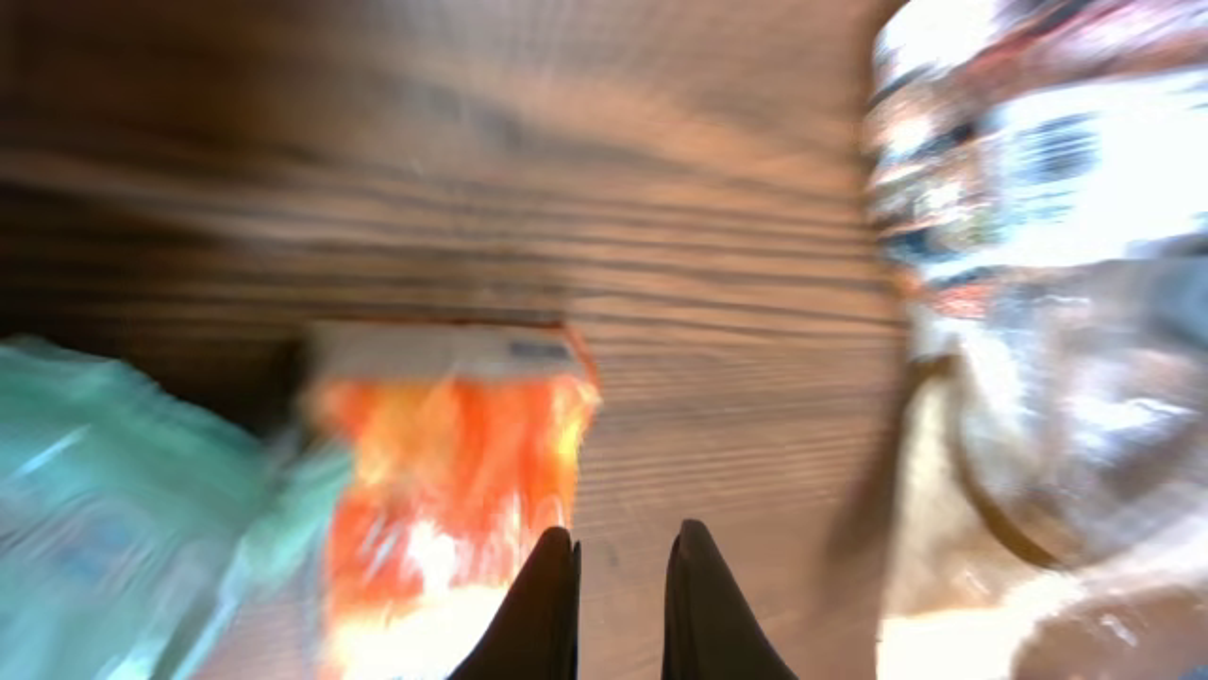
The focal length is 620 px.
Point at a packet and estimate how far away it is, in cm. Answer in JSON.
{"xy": [455, 405], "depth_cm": 10.5}
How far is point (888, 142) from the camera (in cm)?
14.7
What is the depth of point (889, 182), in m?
0.152
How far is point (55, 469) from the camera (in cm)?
8.4
